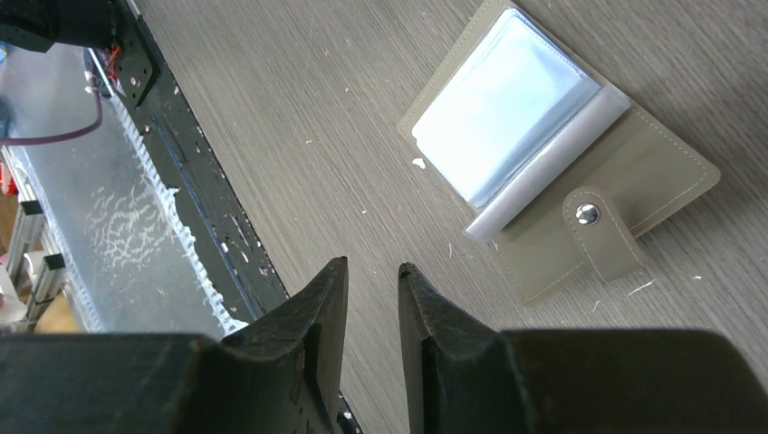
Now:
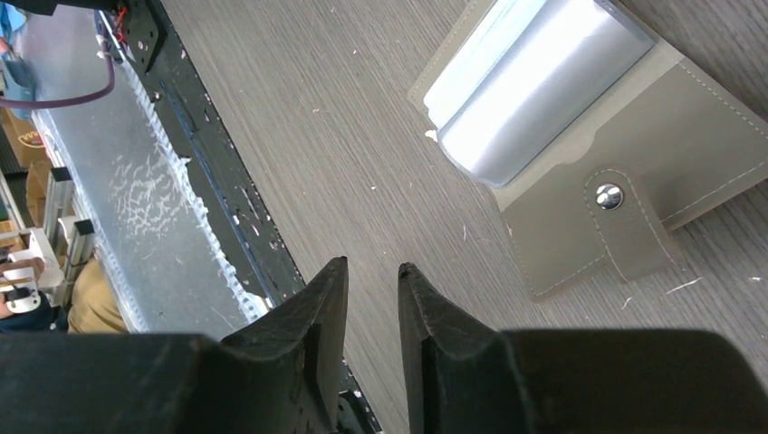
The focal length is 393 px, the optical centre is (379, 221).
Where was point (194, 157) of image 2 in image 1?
[183, 187]
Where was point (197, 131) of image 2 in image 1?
[187, 162]
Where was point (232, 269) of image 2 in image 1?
[218, 297]
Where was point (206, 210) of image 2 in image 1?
[193, 239]
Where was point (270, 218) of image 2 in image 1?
[260, 244]
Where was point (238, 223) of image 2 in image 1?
[227, 251]
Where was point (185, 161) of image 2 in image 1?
[173, 191]
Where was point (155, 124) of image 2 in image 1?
[142, 156]
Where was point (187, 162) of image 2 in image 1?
[176, 192]
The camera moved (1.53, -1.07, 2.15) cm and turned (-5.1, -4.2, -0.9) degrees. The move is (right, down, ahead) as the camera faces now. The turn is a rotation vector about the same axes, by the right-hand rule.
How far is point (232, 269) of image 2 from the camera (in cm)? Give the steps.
Same point in image 1: (218, 297)
Lens distortion: small
Without the rotation = (218, 297) rotated by (5.1, 4.2, 0.9) degrees = (252, 257)
Disparity in x = 252 - 232 = 20 px
Pixels from centre = 252 - 379 = -127 px
Depth = (focal length * move right - pixels from centre * move ahead) / disparity = (393 * 1.53 - (-127) * 2.15) / 20 = (601.29 - (-273.05)) / 20 = 874.34 / 20 = 43.7 cm
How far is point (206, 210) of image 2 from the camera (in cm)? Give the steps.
Same point in image 1: (193, 239)
Lens distortion: small
Without the rotation = (193, 239) rotated by (5.1, 4.2, 0.9) degrees = (227, 201)
Disparity in x = 227 - 206 = 21 px
Pixels from centre = 227 - 379 = -152 px
Depth = (focal length * move right - pixels from centre * move ahead) / disparity = (393 * 1.53 - (-152) * 2.15) / 21 = (601.29 - (-326.8)) / 21 = 928.09 / 21 = 44.2 cm
